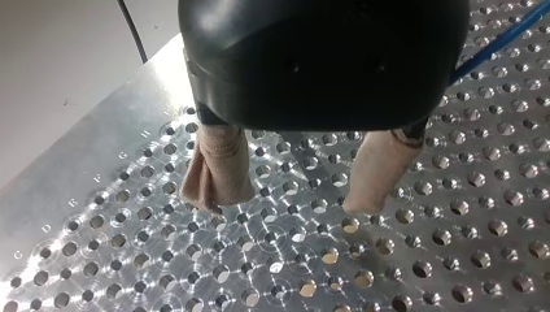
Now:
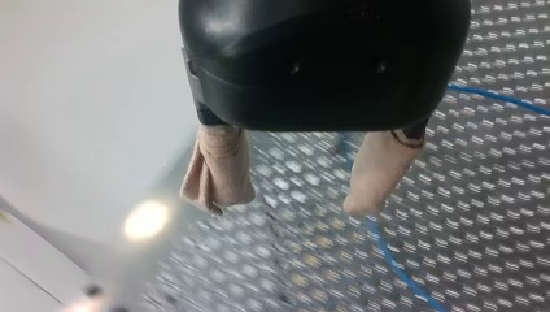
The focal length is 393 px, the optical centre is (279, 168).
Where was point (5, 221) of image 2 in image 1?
out of view
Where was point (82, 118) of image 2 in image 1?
out of view
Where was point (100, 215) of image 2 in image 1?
out of view
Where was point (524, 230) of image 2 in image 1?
out of view
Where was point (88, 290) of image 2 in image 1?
out of view
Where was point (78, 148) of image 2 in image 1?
out of view
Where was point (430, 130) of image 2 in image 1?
hidden
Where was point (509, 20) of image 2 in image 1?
out of view
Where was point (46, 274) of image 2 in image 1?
out of view
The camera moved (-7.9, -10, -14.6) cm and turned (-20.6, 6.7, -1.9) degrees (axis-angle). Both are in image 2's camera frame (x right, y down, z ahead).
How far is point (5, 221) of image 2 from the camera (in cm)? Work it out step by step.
In image 1: out of view, so can't triangulate
Depth by eye ≈ 36.0 cm
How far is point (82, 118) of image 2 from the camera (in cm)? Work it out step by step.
In image 1: out of view, so can't triangulate
Depth by eye ≈ 37.7 cm
